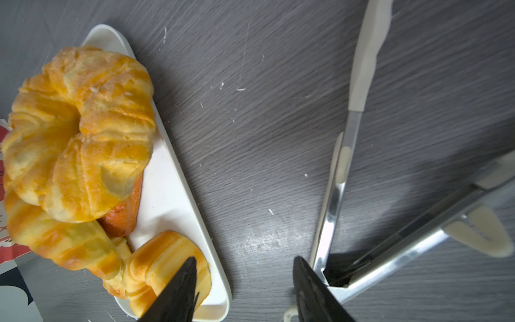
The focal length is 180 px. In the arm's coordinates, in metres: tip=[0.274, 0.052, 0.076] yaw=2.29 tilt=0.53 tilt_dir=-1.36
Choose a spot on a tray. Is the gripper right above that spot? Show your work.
Tray: pixel (167, 181)
Spot straight below the gripper: (279, 211)
Gap right in the picture ~ -0.120 m
Gap up in the picture ~ 0.010 m
Picture right, in the arm's axes = (cos(yaw), sin(yaw)) = (cos(2.29), sin(2.29)) = (-0.659, 0.752)
Picture up, in the arm's axes = (-sin(yaw), cos(yaw)) = (-0.752, -0.659)
Move = gap right * picture right + gap up * picture up = -0.120 * (-0.659, 0.752) + 0.010 * (-0.752, -0.659) = (0.072, -0.097) m
New position = tip + move = (0.274, 0.052) + (0.072, -0.097) = (0.346, -0.045) m
Distance to move = sqrt(0.072**2 + (-0.097)**2) = 0.121 m
Lined up (within 0.02 m)? 0.121 >= 0.02, so no
